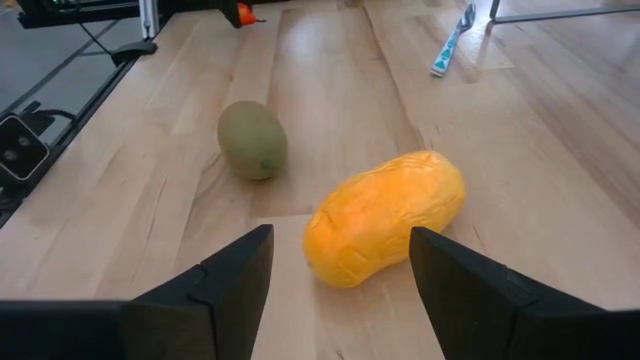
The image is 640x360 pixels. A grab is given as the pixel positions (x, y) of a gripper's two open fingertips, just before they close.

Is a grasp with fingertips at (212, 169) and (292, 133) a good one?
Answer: Yes

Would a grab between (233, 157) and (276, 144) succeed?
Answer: No

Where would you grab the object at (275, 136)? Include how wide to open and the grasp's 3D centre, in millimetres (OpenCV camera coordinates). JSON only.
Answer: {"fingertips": [[211, 165], [296, 137]], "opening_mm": 71, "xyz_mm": [-50, -25, 260]}

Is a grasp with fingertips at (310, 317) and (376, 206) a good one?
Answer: No

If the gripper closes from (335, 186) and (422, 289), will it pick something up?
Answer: Yes

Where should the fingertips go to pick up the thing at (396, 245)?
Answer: [[319, 200], [403, 293]]

